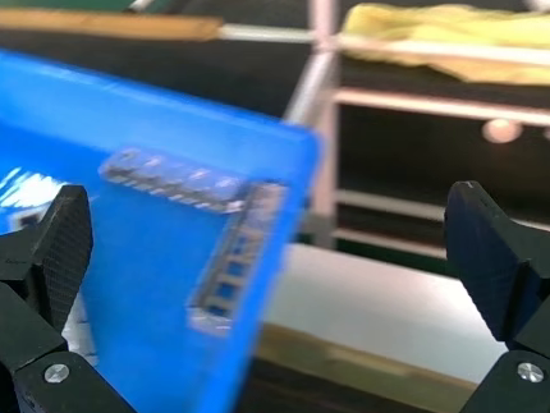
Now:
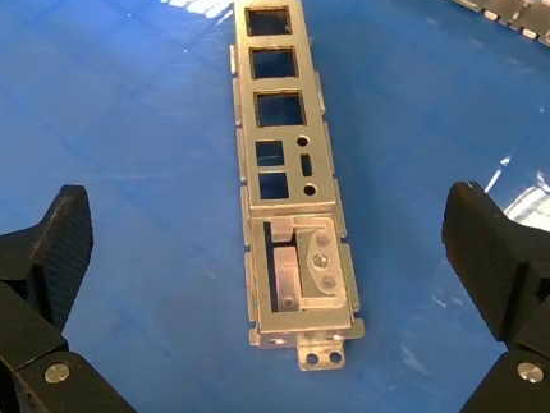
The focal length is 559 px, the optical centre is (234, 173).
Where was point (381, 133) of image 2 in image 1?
[100, 266]
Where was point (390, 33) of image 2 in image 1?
[103, 212]
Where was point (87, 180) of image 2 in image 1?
out of view
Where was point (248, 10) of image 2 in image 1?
[17, 218]
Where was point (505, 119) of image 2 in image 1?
[164, 244]
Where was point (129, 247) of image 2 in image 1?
out of view
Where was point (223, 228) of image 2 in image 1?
hidden
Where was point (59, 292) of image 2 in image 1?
on the gripper
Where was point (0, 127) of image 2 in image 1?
out of view
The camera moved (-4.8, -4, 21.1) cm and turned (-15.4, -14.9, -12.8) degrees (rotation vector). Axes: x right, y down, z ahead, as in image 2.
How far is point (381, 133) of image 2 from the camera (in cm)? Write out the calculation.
Same point in image 1: (100, 266)
Lens distortion: small
With the camera's turn undone = (100, 266) rotated by (15.4, 14.9, 12.8) degrees = (248, 100)
Parallax in x = 248 − 381 = -133 px
Pixels from centre = 248 − 234 = 14 px
Depth = (focal length × move right − pixels from centre × move ahead) ÷ parallax = (559 × (-4.8) − 14 × 21.1) ÷ (-133) = (-2683.2 − 295.4) ÷ (-133) = -2978.6 ÷ (-133) = 22.4 cm
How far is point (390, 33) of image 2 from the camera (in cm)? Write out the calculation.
Same point in image 1: (103, 212)
Lens distortion: small
With the camera's turn undone = (103, 212) rotated by (15.4, 14.9, 12.8) degrees = (261, 48)
Parallax in x = 261 − 390 = -129 px
Pixels from centre = 261 − 234 = 27 px
Depth = (focal length × move right − pixels from centre × move ahead) ÷ parallax = (559 × (-4.8) − 27 × 21.1) ÷ (-129) = (-2683.2 − 569.7) ÷ (-129) = -3252.9 ÷ (-129) = 25.2 cm
